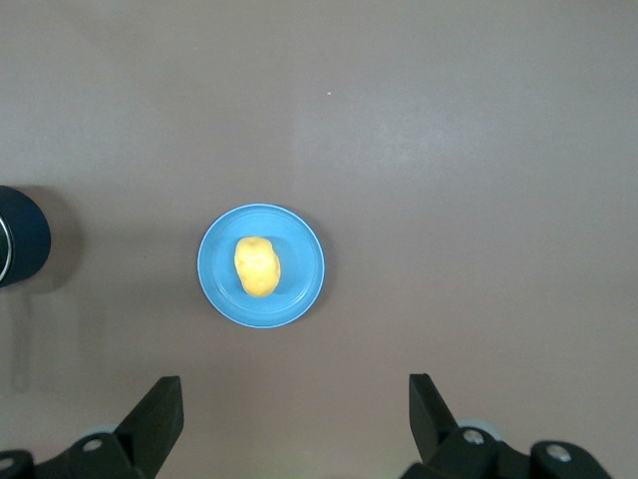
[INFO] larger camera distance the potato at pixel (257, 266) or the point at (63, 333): the point at (63, 333)
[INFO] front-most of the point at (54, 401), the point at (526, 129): the point at (526, 129)
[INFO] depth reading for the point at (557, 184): 59.0 cm
